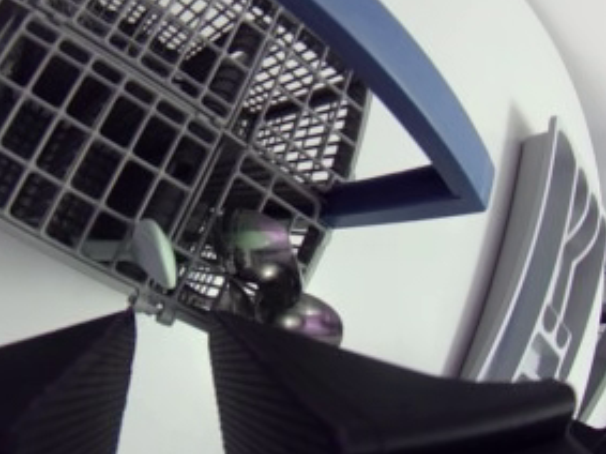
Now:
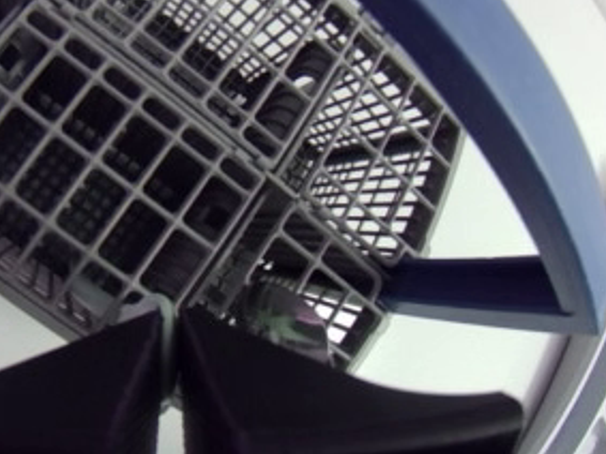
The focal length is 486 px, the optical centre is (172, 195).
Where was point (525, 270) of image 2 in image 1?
[425, 176]
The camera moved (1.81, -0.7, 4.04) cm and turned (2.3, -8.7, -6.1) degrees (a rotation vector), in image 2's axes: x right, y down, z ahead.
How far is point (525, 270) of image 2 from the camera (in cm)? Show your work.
Same point in image 1: (425, 176)
Lens distortion: too large to triangulate
Depth by eye ≈ 9.8 cm
